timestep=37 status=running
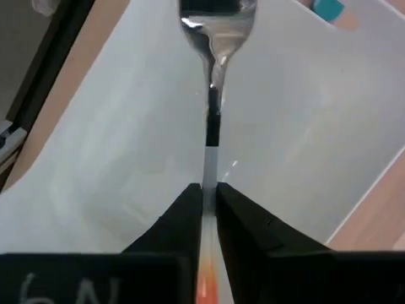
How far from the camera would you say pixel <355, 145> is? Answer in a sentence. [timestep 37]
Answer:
Pixel <355, 145> appears at a camera distance of 19.9cm.
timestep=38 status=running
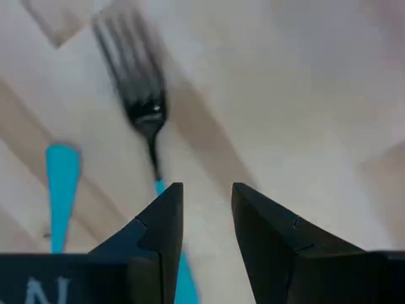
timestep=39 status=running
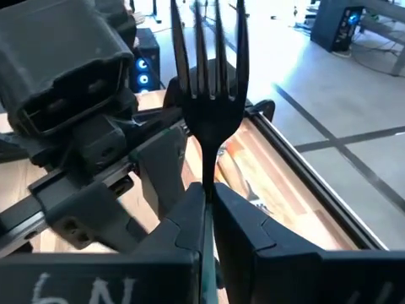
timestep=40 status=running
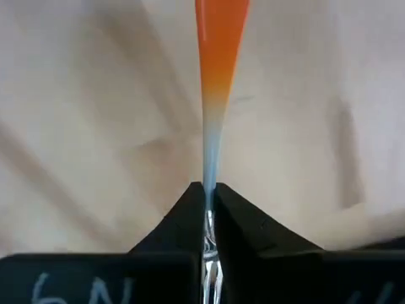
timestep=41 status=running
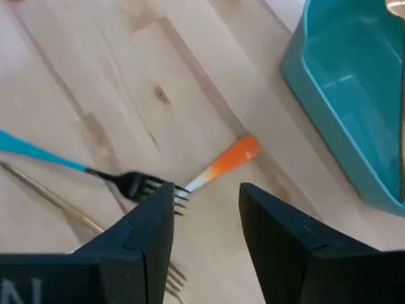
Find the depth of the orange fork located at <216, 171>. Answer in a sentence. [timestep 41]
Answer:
The distance from the camera to the orange fork located at <216, 171> is 24.8cm.
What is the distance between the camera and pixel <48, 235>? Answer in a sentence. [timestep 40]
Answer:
The estimated depth of pixel <48, 235> from the camera is 20.5cm.
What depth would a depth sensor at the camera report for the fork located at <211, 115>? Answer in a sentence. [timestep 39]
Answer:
The camera is separated from the fork located at <211, 115> by 9.6cm.
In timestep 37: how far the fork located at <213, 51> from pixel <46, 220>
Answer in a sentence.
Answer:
The direct distance between the fork located at <213, 51> and pixel <46, 220> works out to 18.0cm.
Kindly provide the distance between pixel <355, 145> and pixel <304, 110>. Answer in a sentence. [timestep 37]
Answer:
The distance from pixel <355, 145> to pixel <304, 110> is 4.5cm.
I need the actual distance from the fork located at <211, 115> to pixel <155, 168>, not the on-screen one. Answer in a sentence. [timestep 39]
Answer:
distance from the fork located at <211, 115> to pixel <155, 168> is roughly 5.6cm
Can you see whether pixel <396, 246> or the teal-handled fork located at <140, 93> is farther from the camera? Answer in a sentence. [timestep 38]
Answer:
Comparing the teal-handled fork located at <140, 93> and pixel <396, 246>, the more distant object is pixel <396, 246>.
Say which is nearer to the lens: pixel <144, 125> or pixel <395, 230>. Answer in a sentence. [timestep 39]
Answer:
Comparing how far pixel <144, 125> and pixel <395, 230> are from the camera, the nearer is pixel <144, 125>.
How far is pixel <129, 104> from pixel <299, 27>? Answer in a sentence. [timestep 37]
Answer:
Going straight from pixel <129, 104> to pixel <299, 27> covers 12.6cm.
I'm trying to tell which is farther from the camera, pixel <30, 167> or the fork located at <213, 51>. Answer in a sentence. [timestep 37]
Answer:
Of the two, pixel <30, 167> and the fork located at <213, 51>, the farther is pixel <30, 167>.
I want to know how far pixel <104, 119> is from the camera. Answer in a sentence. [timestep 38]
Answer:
Pixel <104, 119> has a depth from the camera of 13.6cm.
